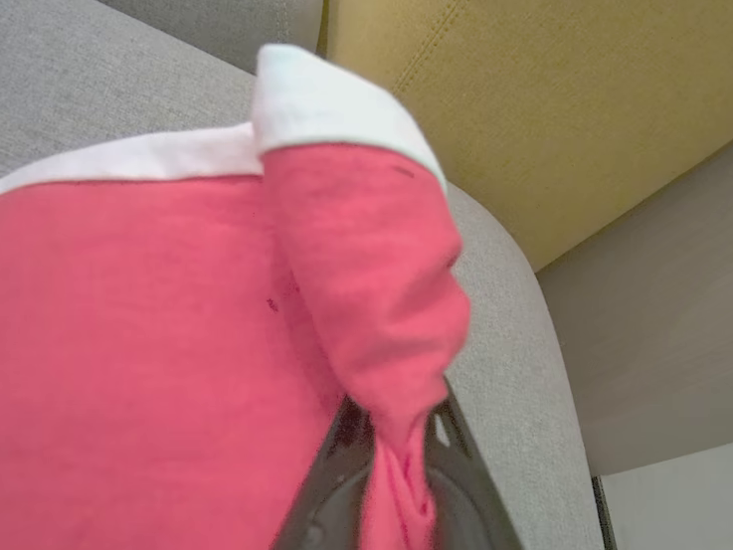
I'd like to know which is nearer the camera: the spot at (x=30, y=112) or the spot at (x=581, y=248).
the spot at (x=30, y=112)
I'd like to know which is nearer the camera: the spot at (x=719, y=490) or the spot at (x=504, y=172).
the spot at (x=504, y=172)
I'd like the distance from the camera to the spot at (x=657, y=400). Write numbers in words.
forty-five centimetres
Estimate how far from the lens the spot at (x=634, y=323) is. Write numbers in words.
forty-eight centimetres
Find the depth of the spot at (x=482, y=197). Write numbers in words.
forty-five centimetres
